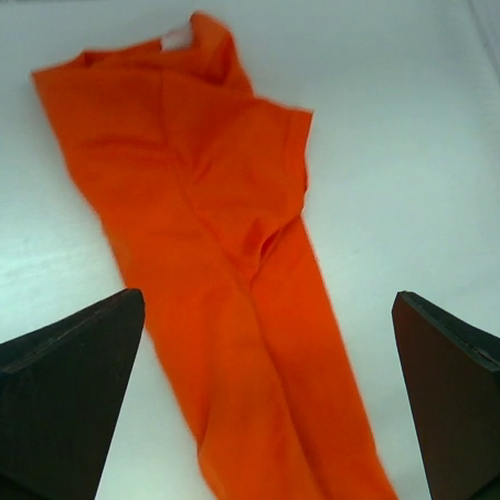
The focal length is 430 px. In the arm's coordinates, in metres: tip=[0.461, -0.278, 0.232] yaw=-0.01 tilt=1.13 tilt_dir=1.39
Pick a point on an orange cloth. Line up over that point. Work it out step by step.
Orange cloth: pixel (188, 163)
Where the gripper would land: (188, 324)
Error right in the picture ≈ -0.008 m
Error up in the picture ≈ 0.121 m
Picture right, in the arm's axes = (cos(yaw), sin(yaw)) = (cos(-0.01), sin(-0.01)) = (1.000, -0.010)
Picture up, in the arm's axes = (-sin(yaw), cos(yaw)) = (0.010, 1.000)
Move = error right × picture right + error up × picture up = -0.008 × (1.000, -0.010) + 0.121 × (0.010, 1.000) = (-0.007, 0.121) m
Target = tip + move = (0.461, -0.278) + (-0.007, 0.121) = (0.454, -0.157) m
Distance to move = √((-0.007)² + 0.121²) = 0.121 m
Already lined up (within 0.02 m)? 0.121 ≥ 0.02, so no
